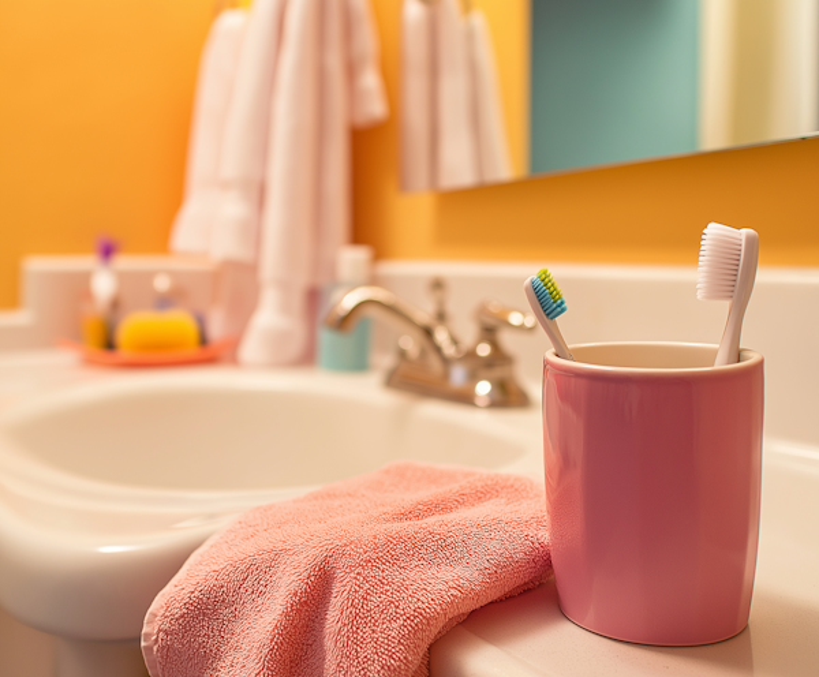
(1) How wide is the toothbrush with blue bristles @ (548, 309), so I know how far to open the claw?
[a] 1.3 cm
[b] 4.3 cm
[c] 2.4 cm
Solution: a
(2) Out of the orange soap dish and the toothbrush with blue bristles @ (548, 309), which one is the farther away?
[a] the toothbrush with blue bristles
[b] the orange soap dish
Solution: b
(3) Determine the physical width of the pink cup.
[a] 5.7 cm
[b] 8.3 cm
[c] 3.9 cm
[d] 12.0 cm
Solution: b
(4) Who's farther from the camera here, the white hanging towel @ (208, 133) or the toothbrush with white bristles @ (728, 280)?
[a] the toothbrush with white bristles
[b] the white hanging towel
Solution: b
(5) What is the longest dimension of the small plastic bottle?
[a] 10.5 cm
[b] 17.2 cm
[c] 46.1 cm
[d] 28.2 cm
Solution: a
(6) What would you say the width of the small plastic bottle is?
[a] 17.3 cm
[b] 35.3 cm
[c] 4.2 cm
[d] 8.5 cm
Solution: c
(7) Measure the orange soap dish for me, longest side.
[a] 4.6 cm
[b] 14.9 cm
[c] 26.9 cm
[d] 8.3 cm
Solution: b
(8) Okay, and how long is the pink cup?
[a] 11.6 cm
[b] 17.9 cm
Solution: a
